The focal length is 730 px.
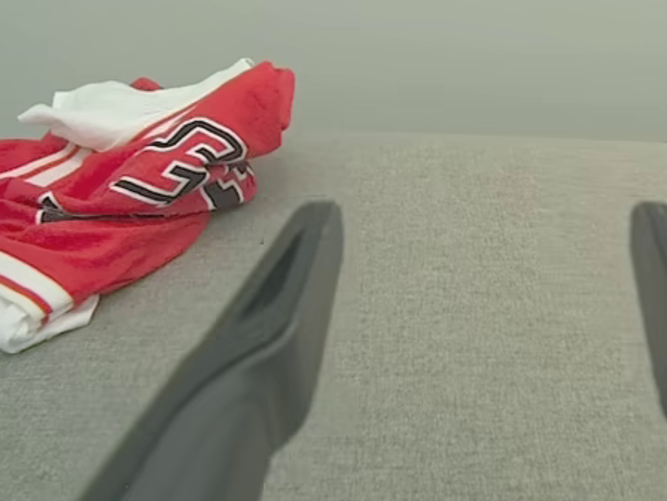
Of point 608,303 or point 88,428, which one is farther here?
point 608,303

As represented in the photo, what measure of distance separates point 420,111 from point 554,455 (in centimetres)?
58.3

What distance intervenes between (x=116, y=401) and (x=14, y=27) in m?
0.625

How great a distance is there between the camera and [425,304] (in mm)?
341

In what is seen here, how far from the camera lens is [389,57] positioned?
774mm

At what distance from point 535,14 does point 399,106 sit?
18.0 centimetres

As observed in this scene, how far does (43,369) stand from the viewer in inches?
12.95

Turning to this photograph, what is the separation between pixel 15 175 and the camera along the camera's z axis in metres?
0.414

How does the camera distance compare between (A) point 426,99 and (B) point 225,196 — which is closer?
(B) point 225,196

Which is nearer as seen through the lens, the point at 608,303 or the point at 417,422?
the point at 417,422

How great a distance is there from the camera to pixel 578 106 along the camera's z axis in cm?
78.0

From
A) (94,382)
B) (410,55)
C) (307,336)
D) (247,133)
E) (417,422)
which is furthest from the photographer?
(410,55)

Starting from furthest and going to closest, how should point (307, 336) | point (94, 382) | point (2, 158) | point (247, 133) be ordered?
point (2, 158) → point (247, 133) → point (94, 382) → point (307, 336)

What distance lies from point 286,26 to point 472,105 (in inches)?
8.62

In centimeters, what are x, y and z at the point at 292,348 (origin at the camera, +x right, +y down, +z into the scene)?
(-0.4, 1.1, 8.7)

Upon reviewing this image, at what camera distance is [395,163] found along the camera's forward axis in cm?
46.3

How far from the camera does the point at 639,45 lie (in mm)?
732

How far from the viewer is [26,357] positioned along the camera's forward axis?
0.335 metres

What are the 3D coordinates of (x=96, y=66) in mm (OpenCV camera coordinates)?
(-253, -200, 815)

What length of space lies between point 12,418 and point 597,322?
0.245m

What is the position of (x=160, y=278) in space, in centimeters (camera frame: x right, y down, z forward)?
(-8.3, 1.2, 37.3)

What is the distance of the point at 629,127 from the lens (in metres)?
0.788

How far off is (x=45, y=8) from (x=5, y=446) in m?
0.613
